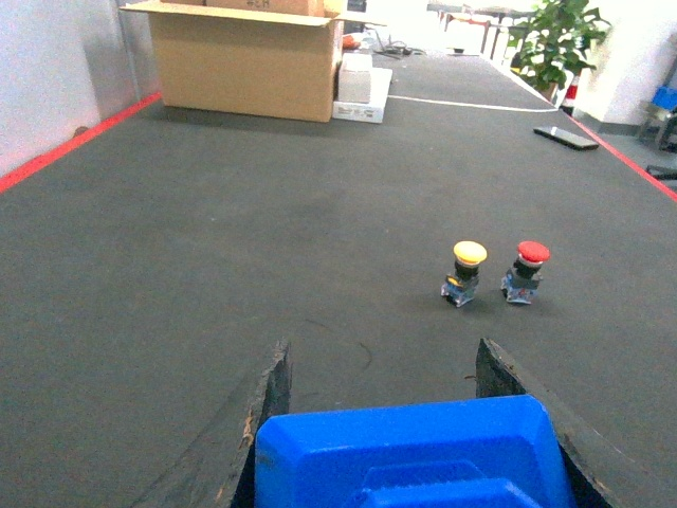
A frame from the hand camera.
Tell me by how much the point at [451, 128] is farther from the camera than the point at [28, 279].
66.1 centimetres

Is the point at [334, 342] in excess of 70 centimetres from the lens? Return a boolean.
false

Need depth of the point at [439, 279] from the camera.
59.2 centimetres

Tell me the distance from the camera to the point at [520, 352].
48.9 centimetres

